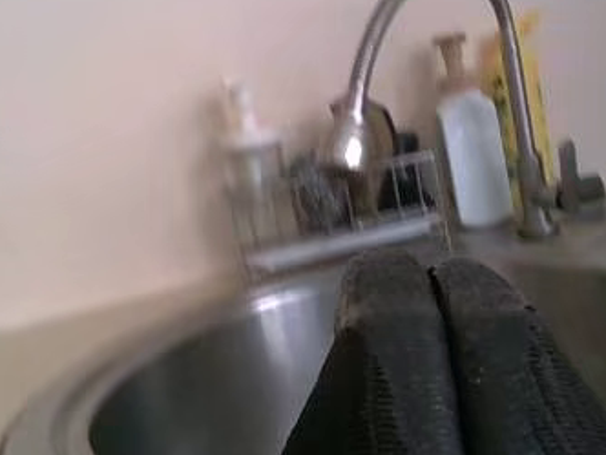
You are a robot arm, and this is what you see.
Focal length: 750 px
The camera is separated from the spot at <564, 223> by 67.2 cm.
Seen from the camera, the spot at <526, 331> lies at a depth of 7.2 cm.
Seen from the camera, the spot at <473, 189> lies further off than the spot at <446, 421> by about 63.1 cm.
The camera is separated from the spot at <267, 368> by 61.1 cm.
